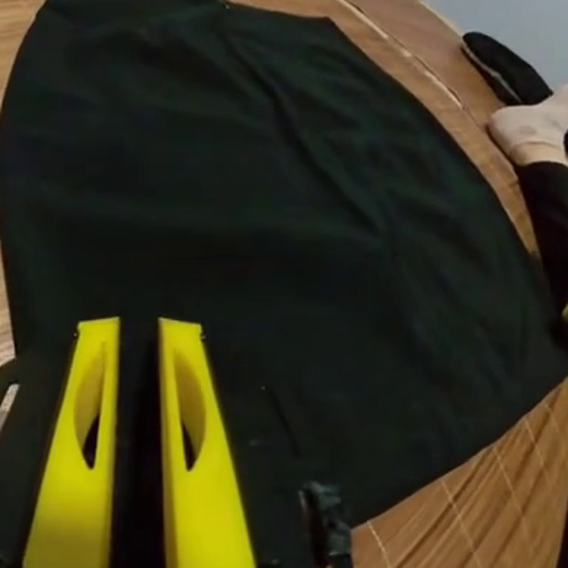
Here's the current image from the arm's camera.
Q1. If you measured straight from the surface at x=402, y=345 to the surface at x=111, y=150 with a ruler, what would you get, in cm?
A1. Around 35.4 cm.

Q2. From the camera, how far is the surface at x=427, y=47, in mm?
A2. Around 1295 mm.

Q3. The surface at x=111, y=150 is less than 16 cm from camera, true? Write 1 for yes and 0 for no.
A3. 0

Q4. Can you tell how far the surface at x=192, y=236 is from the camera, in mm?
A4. Around 366 mm.

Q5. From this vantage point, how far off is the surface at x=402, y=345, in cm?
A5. Around 43.0 cm.

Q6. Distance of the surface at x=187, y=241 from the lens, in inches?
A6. Around 14.2 in.

